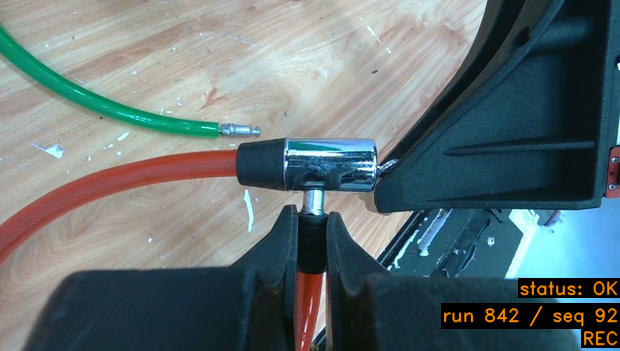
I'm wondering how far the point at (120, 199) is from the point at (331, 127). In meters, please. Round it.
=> Measured point to point, the point at (331, 127) and the point at (120, 199) are 0.19 m apart.
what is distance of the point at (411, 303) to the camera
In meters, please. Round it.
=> Measured from the camera, the point at (411, 303) is 0.03 m away.
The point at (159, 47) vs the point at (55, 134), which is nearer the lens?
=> Comparing how far the point at (159, 47) and the point at (55, 134) are from the camera, the nearer is the point at (55, 134).
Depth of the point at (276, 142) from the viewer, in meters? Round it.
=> Relative to the camera, the point at (276, 142) sits at a depth of 0.14 m.
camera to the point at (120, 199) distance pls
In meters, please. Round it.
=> From the viewpoint of this photo, the point at (120, 199) is 0.22 m away.
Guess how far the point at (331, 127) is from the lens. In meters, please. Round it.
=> In this image, the depth of the point at (331, 127) is roughly 0.31 m.
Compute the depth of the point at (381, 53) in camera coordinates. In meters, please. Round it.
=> By my estimate, the point at (381, 53) is 0.37 m from the camera.
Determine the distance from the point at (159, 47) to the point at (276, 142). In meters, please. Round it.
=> Straight-line distance, the point at (159, 47) to the point at (276, 142): 0.19 m.
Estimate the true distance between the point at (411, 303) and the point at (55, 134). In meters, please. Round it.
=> The point at (55, 134) lies at a distance from the point at (411, 303) of about 0.26 m.
